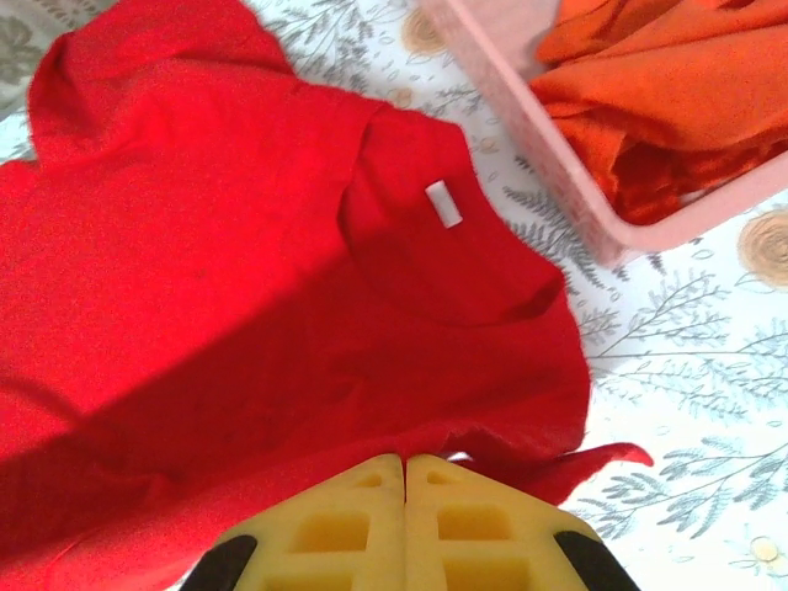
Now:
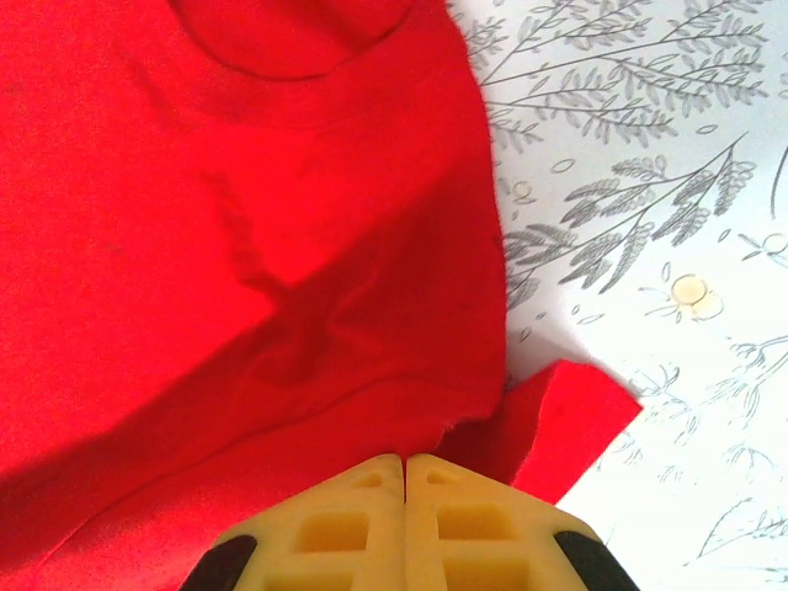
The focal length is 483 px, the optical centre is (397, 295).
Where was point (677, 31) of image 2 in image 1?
[750, 347]
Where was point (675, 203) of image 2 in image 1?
[751, 476]
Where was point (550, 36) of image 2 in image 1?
[653, 331]
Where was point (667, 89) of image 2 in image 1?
[743, 387]
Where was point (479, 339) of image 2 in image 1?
hidden
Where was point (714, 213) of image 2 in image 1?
[783, 490]
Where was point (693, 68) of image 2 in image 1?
[762, 376]
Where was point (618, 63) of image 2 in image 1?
[705, 361]
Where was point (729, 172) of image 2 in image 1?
out of view
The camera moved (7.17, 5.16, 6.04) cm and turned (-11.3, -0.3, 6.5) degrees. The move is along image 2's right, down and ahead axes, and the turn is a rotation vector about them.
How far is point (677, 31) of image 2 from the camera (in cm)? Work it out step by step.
Match in image 1: (750, 347)
Lens distortion: small
With the camera's turn undone = (750, 347) rotated by (11.3, 0.3, -6.5) degrees = (754, 211)
Shift in y = 211 − 31 = 180 px
Pixels from centre = 211 − 295 = -84 px
Depth = (focal length × move down − pixels from centre × move ahead) / shift = (483 × 5.16 − (-84) × 6.04) / 180 = (2492.28 − (-507.36)) / 180 = 2999.64 / 180 = 16.7 cm
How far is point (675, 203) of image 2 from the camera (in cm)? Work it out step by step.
Match in image 1: (751, 476)
Lens distortion: small
With the camera's turn undone = (751, 476) rotated by (11.3, 0.3, -6.5) degrees = (751, 335)
Shift in y = 335 − 203 = 132 px
Pixels from centre = 335 − 295 = 40 px
Depth = (focal length × move down − pixels from centre × move ahead) / shift = (483 × 5.16 − 40 × 6.04) / 132 = (2492.28 − 241.6) / 132 = 2250.68 / 132 = 17.1 cm
